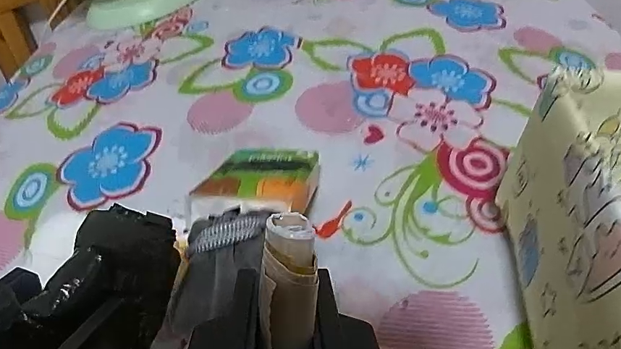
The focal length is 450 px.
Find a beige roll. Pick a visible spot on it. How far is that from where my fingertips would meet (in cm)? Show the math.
Where the fingertips would meet: at (283, 294), depth ~ 12.9 cm
Beige roll: at (289, 284), depth ~ 9.1 cm
Forward = object depth - fingertip depth = 9.1 - 12.9 = -3.8 cm
Right of the fingertips ~ 0.1 cm
Down from the fingertips ~ -1.3 cm
Total distance = sqrt(forward**2 + right**2 + down**2) = sqrt((-3.8)**2 + 0.1**2 + (-1.3)**2) = 4.0 cm
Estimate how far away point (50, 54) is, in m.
0.496
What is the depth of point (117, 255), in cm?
13.5
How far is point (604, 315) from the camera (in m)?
0.106
